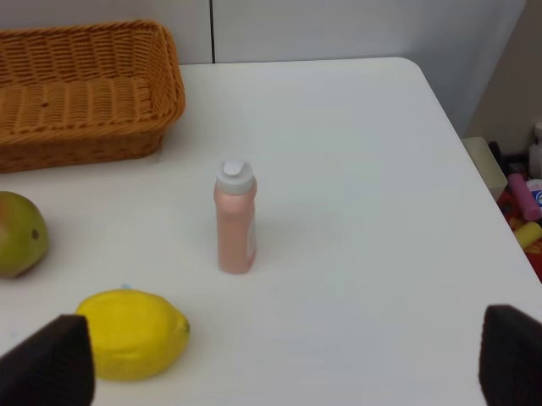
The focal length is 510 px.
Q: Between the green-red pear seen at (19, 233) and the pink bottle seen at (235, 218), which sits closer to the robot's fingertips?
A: the pink bottle
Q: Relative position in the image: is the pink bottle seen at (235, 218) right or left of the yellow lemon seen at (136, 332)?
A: right
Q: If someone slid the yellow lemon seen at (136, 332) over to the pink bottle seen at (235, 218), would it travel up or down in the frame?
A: up
